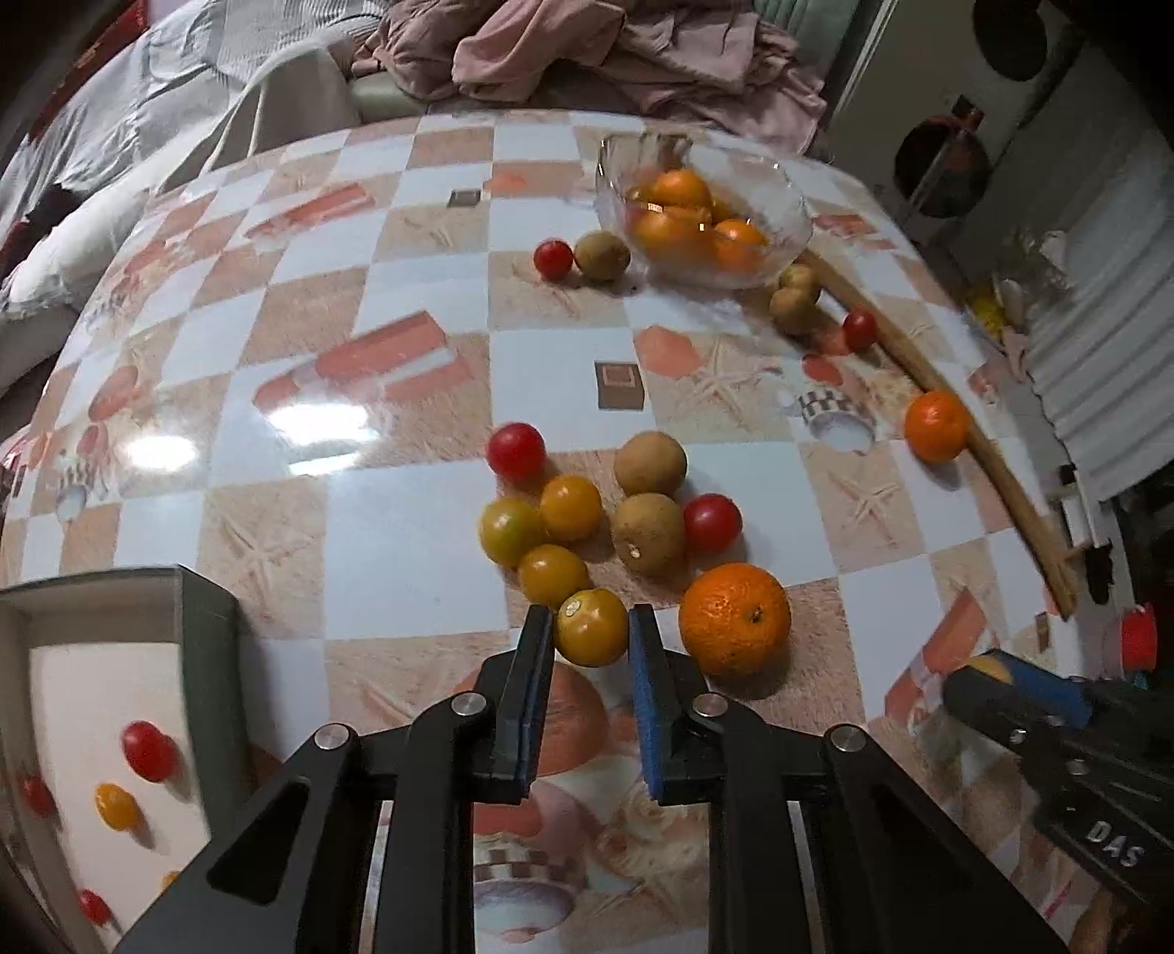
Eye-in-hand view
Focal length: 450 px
### Is the kiwi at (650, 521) narrow enough for gripper fingers that max out at 60 millimeters?
[A] No
[B] Yes
B

### Toward the yellow tomato at (593, 621), how far does the kiwi at (650, 521) need to go in each camera direction: left/right, up/down, forward/back?
[A] 18 millimeters to the left, then 25 millimeters down, then 25 millimeters back
[B] 18 millimeters to the left, then 25 millimeters up, then 25 millimeters back
A

